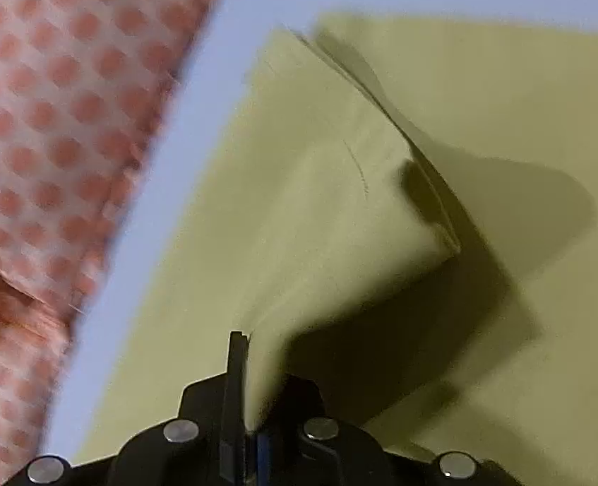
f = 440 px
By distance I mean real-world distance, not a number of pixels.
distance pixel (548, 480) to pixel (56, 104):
396 millimetres
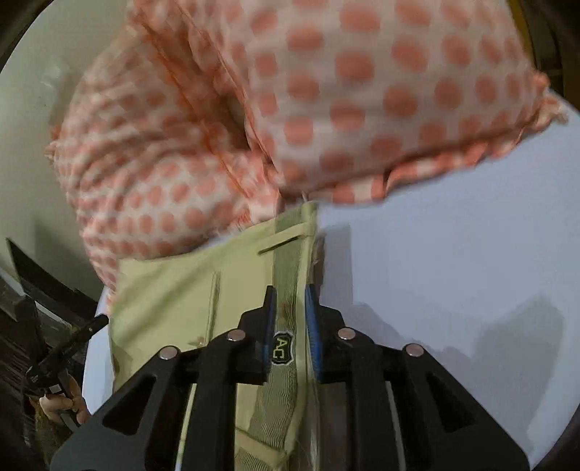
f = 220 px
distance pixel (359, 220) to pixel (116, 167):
393 millimetres
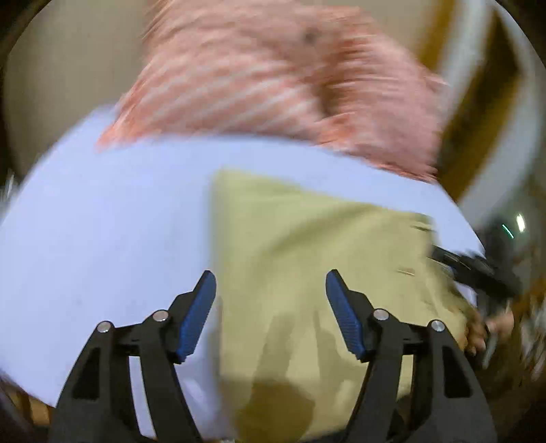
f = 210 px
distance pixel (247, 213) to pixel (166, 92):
281 millimetres
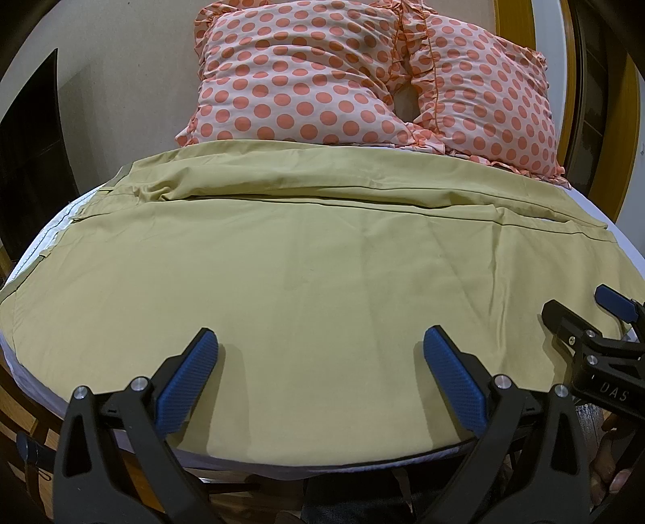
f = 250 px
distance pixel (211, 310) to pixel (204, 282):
25 millimetres
